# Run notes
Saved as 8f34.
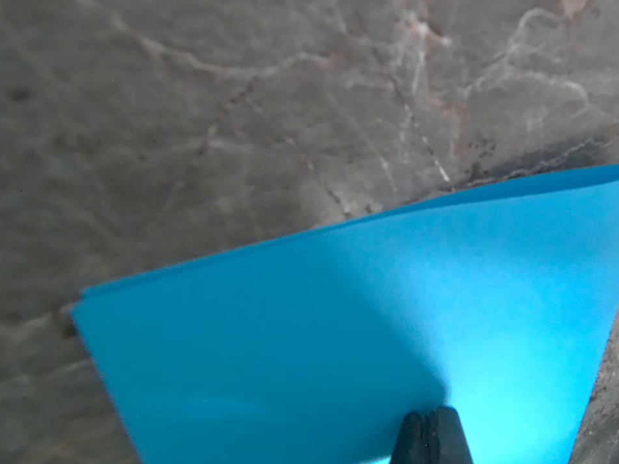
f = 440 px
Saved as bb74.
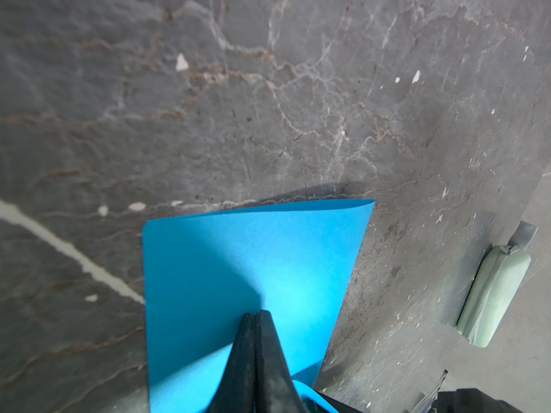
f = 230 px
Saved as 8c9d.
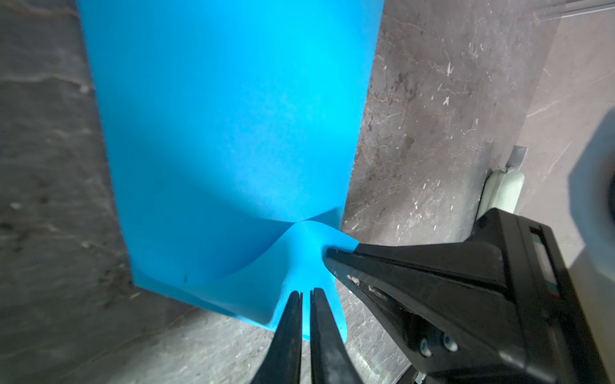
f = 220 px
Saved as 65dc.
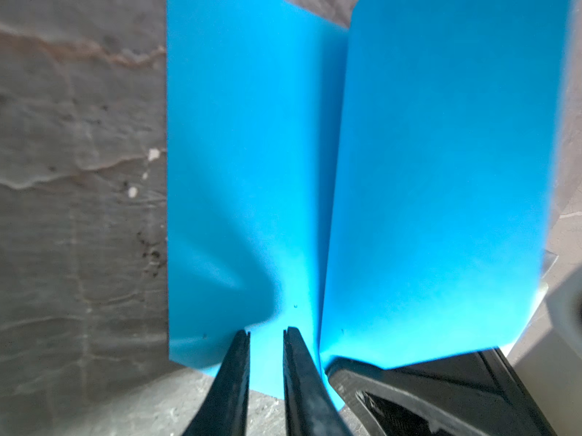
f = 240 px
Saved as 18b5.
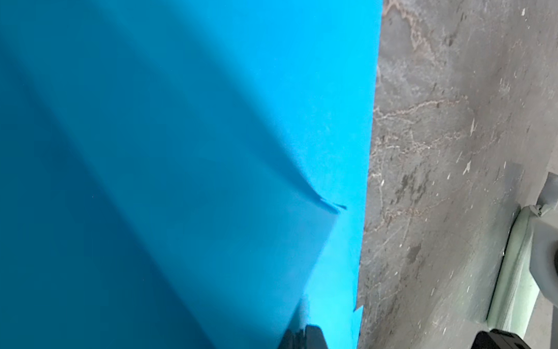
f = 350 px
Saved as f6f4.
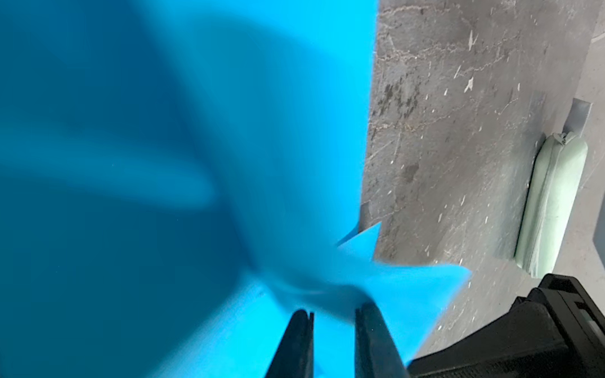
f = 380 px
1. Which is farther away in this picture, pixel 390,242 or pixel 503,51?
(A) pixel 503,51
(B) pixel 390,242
(A)
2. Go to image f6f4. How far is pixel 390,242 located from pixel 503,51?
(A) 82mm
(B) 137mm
(B)
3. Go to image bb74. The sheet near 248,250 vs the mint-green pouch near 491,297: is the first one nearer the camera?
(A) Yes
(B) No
(A)
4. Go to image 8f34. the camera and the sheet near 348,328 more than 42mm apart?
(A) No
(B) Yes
(B)
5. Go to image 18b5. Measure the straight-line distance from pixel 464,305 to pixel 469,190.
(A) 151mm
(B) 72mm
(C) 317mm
(A)
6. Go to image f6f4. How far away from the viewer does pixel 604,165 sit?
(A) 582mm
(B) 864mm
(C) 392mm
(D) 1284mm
(A)
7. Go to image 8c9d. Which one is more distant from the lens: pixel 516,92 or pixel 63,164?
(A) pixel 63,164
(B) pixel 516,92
(B)
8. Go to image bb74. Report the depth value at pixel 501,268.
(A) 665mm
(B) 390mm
(B)
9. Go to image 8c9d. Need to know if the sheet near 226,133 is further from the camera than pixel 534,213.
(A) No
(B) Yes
(A)
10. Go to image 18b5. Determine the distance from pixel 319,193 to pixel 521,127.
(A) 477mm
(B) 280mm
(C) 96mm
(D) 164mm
(B)
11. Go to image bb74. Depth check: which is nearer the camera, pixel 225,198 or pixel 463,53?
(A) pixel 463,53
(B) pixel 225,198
(B)
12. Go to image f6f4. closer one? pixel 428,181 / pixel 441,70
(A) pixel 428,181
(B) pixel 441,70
(B)
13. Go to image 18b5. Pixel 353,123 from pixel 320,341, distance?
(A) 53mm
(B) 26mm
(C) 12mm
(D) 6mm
(A)
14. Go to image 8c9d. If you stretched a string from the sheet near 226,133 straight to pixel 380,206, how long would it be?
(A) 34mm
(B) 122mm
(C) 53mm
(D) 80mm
(B)
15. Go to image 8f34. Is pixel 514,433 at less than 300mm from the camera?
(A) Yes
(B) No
(A)
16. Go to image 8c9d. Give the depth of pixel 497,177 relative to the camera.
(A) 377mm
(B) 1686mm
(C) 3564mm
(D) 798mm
(A)
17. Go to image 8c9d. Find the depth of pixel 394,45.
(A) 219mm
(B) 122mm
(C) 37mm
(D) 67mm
(B)
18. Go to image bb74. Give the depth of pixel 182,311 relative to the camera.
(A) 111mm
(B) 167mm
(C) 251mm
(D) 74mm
(D)
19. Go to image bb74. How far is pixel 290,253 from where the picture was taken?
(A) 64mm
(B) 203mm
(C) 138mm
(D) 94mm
(D)
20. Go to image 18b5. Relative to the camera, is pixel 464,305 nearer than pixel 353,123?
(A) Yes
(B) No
(B)
